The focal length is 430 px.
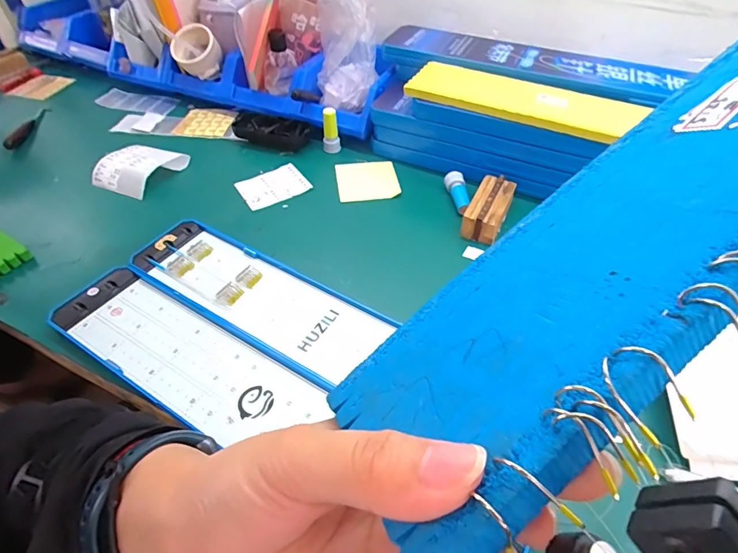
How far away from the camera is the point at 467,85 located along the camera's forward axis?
20.92 inches

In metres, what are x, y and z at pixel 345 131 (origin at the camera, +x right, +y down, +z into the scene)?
(-0.035, -0.212, 0.631)

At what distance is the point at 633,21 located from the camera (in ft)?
1.752

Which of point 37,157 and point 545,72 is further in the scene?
point 37,157

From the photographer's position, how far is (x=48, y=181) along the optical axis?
2.289ft

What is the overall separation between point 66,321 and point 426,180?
0.447 m

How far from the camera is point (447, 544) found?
9.4cm

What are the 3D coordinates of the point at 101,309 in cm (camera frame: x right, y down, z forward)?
(-26.2, 3.2, 42.8)

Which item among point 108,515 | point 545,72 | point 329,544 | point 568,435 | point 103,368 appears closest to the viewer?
point 568,435

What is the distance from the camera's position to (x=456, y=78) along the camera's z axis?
53.9 centimetres

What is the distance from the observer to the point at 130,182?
22.30 inches

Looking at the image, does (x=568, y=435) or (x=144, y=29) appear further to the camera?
(x=144, y=29)

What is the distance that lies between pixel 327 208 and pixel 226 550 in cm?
43.9

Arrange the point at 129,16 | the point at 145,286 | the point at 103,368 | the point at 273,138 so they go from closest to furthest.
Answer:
the point at 103,368 → the point at 145,286 → the point at 273,138 → the point at 129,16

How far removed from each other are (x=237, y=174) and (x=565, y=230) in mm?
518

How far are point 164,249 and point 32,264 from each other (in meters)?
0.149

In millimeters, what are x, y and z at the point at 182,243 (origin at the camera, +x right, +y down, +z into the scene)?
(-208, -37, 489)

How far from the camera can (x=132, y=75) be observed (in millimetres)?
728

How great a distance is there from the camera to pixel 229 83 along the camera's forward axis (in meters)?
0.674

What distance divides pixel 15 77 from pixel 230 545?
3.350 feet

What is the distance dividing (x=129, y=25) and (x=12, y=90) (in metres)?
0.282

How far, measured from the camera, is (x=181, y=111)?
726mm

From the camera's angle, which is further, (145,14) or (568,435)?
(145,14)
